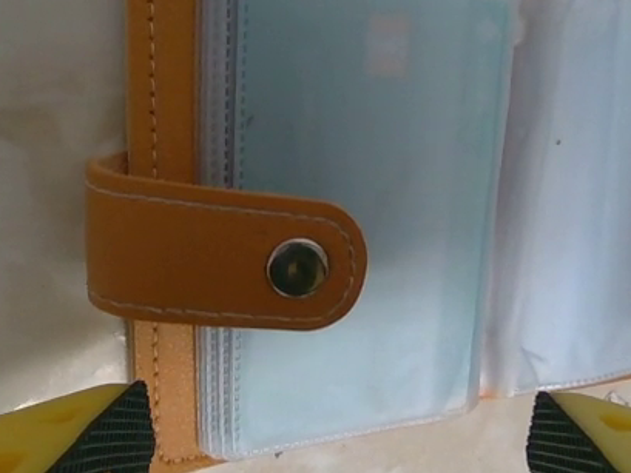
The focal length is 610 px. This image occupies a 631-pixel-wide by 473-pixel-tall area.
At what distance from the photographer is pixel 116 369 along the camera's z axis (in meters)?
0.114

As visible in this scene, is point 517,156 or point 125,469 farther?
point 517,156

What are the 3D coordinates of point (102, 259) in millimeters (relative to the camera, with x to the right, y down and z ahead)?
(-31, 3, 91)

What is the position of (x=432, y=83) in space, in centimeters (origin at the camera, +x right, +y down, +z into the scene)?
(2.2, -2.9, 11.3)

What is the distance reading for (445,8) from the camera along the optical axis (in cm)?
10.9

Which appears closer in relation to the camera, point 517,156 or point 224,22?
point 224,22

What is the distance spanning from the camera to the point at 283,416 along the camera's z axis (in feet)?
0.397

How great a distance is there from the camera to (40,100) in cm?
9.6

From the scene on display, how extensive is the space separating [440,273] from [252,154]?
0.048m

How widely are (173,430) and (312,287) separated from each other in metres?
0.043

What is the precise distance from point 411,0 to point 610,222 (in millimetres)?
73

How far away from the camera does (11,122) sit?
0.096 m

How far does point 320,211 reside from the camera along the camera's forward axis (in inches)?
3.68

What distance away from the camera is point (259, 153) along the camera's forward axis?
0.103m

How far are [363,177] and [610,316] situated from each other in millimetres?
79

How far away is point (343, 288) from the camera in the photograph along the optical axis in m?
0.097

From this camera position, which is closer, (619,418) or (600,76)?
(619,418)

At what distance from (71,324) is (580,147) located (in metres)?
0.109

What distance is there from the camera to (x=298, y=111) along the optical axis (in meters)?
0.103

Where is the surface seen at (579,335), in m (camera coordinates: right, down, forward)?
(0.063, 0.024, 0.145)

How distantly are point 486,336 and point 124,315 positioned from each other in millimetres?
83
